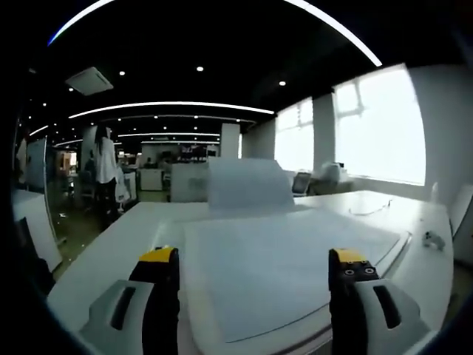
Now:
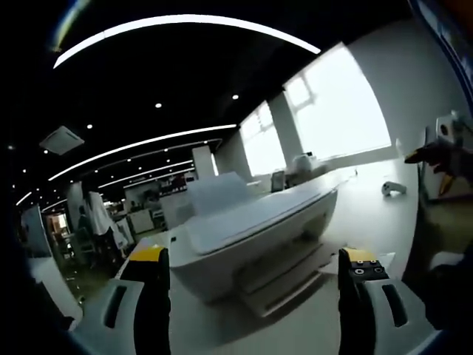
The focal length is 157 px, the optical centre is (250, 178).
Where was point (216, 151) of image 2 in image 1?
[245, 133]
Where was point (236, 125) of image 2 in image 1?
[274, 112]
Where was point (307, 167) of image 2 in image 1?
[335, 178]
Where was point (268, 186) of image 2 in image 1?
[288, 184]
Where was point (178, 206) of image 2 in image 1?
[191, 177]
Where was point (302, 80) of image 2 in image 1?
[354, 88]
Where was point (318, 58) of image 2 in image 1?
[377, 71]
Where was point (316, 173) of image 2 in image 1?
[342, 187]
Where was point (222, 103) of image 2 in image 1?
[267, 85]
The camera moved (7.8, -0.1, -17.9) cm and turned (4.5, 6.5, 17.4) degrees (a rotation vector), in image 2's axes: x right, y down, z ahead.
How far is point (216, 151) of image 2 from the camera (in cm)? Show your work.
In image 1: (245, 133)
Lens distortion: small
Without the rotation = (245, 133) rotated by (-4.5, -6.5, -17.4) degrees = (216, 152)
Disparity in y = 152 - 151 = 1 px, too small to triangulate
Estimated depth ~ 604.9 cm
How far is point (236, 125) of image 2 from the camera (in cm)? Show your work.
In image 1: (274, 112)
Lens distortion: too large to triangulate
Estimated depth ~ 501.1 cm
